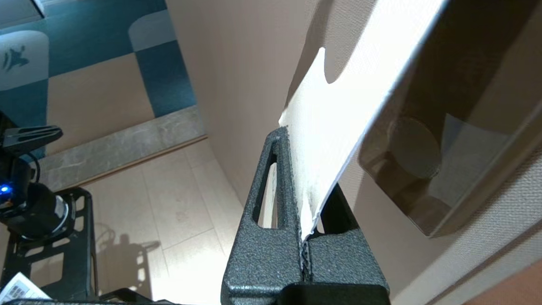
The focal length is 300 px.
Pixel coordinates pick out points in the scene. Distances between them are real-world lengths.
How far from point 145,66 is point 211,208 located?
111.5 centimetres

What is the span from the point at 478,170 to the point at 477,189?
0.012 meters

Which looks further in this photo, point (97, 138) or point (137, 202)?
point (97, 138)

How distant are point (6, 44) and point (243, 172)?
2.511 meters

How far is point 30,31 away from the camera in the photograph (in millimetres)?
2286

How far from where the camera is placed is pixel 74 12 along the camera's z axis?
7.994 ft

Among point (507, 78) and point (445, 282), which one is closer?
point (507, 78)

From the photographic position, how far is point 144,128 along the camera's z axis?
4.734 feet

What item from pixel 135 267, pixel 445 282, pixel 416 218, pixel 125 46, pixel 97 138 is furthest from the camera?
pixel 125 46

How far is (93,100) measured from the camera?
1.645 meters

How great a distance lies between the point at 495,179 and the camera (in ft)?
0.440

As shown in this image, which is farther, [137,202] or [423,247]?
[137,202]

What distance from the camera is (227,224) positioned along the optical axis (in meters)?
1.113

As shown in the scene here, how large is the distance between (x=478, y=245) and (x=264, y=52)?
26.8 centimetres

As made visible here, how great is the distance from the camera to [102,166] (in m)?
1.324

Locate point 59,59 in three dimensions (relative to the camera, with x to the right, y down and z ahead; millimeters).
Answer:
(-1417, -619, 1967)

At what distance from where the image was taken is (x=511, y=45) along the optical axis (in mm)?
102

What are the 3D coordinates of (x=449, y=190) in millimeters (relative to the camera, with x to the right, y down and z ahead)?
(88, 19, 152)

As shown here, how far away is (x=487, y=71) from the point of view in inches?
4.42

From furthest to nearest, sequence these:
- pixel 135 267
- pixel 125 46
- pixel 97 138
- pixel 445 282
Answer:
pixel 125 46, pixel 97 138, pixel 135 267, pixel 445 282

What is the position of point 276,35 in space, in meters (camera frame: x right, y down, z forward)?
(0.004, -0.116, 0.302)

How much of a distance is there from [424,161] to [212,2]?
0.405 meters

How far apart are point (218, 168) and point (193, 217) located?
23.4 cm
